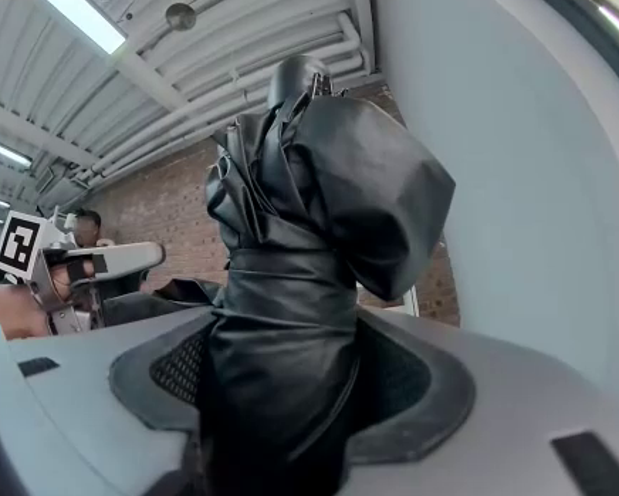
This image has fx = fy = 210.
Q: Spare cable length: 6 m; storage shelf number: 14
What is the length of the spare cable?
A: 6 m
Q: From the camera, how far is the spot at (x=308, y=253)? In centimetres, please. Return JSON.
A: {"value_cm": 8}
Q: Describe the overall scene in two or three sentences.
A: A bundled, shiny black item stands upright in the middle of the view, close to the camera, above a pale gripper with dark edging. Behind it are a brick wall, a plain pale wall and a white ceiling with pipes and strip lights. On the left, part of a person's head can be seen behind a device carrying a printed square marker.
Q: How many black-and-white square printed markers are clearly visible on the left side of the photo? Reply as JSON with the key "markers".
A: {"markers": 1}
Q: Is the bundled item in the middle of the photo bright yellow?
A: No, it is black.
